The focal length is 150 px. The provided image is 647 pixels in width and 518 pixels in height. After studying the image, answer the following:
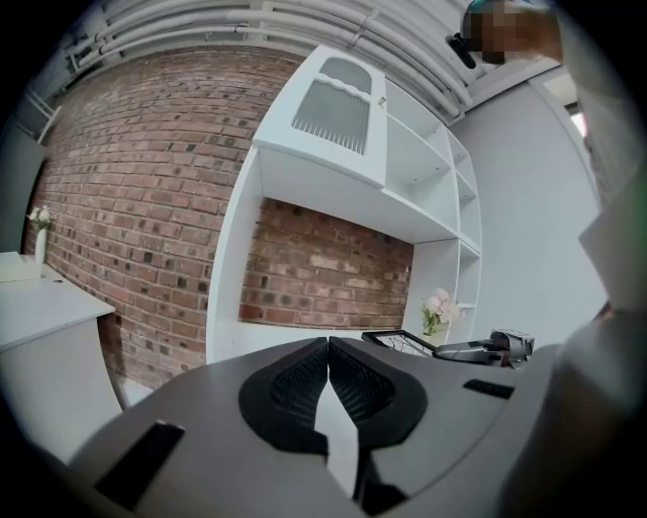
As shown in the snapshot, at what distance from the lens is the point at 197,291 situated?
458 mm

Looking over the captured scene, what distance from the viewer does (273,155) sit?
0.274m

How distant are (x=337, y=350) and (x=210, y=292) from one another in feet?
0.787

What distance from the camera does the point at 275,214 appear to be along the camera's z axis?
559 millimetres

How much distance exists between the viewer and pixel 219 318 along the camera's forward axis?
250 millimetres

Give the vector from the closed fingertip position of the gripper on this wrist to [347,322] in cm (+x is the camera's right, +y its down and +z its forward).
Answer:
(8.7, 22.2, 54.5)

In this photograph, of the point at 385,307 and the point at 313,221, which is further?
the point at 385,307

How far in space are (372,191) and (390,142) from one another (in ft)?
1.132

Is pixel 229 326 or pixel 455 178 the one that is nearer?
pixel 229 326

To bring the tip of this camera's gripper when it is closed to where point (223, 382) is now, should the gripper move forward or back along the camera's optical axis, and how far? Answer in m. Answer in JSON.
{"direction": "back", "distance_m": 0.063}

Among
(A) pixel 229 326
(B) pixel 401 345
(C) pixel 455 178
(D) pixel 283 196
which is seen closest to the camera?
(B) pixel 401 345

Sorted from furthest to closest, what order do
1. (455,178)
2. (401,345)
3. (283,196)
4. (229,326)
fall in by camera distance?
(455,178) > (283,196) > (229,326) > (401,345)

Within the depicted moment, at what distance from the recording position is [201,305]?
1.512 ft

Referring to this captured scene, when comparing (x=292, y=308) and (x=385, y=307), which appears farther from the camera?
(x=385, y=307)

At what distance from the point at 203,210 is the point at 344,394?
2.179ft

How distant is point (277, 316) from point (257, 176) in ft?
1.562

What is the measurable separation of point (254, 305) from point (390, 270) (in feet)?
2.116

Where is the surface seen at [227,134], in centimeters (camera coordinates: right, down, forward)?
(-42.7, -55.3, 48.3)

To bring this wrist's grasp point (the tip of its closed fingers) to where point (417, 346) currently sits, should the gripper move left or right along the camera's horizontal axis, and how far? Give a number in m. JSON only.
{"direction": "right", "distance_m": 0.161}

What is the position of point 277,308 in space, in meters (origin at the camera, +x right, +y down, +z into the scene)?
(-0.185, 0.181, 0.556)

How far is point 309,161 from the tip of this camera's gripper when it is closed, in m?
0.317

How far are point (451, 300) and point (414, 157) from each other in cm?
58.1

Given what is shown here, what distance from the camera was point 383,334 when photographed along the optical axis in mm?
277

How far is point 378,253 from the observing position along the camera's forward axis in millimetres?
720

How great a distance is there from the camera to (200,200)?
46.1 cm

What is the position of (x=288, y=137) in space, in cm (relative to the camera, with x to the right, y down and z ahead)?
(-7.5, -24.8, 25.3)

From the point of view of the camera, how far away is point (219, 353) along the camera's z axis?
0.257 metres
